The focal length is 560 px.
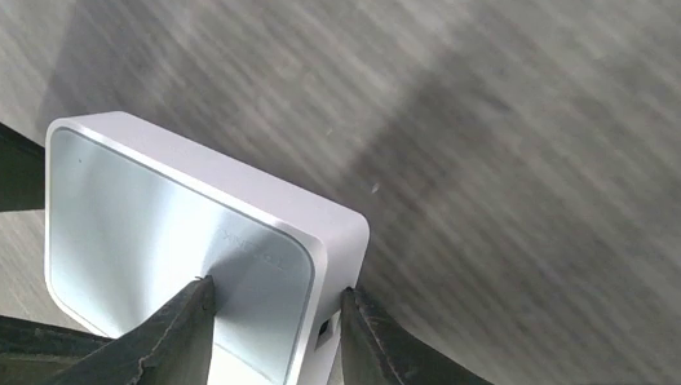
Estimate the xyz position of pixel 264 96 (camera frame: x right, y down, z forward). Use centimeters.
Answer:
(-2.1, -2.6, 15.1)

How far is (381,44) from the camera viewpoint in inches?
5.21

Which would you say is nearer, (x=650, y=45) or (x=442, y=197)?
(x=650, y=45)

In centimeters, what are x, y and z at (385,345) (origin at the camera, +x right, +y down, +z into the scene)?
(0.8, 2.7, 9.8)

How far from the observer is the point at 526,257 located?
12.7cm

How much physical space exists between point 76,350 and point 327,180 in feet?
0.262

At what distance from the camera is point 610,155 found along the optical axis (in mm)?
115

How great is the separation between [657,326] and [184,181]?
0.111m

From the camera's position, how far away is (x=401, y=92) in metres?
0.133

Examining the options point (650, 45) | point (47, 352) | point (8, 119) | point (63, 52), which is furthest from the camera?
point (8, 119)

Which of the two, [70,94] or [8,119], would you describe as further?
[8,119]

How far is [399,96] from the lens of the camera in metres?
0.133

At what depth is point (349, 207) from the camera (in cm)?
14.6

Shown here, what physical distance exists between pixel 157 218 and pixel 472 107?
0.085m

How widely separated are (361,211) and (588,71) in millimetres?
59

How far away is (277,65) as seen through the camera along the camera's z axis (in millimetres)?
147

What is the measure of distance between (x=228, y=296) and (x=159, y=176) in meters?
0.036

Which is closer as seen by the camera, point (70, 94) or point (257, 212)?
point (257, 212)

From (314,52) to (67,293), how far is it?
4.45 inches

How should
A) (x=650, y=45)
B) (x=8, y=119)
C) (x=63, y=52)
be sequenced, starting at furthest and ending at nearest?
(x=8, y=119)
(x=63, y=52)
(x=650, y=45)

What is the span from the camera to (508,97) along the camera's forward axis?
0.399 feet

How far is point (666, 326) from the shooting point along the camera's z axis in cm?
11.6

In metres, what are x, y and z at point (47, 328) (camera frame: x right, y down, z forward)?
(-0.076, 0.035, 0.135)
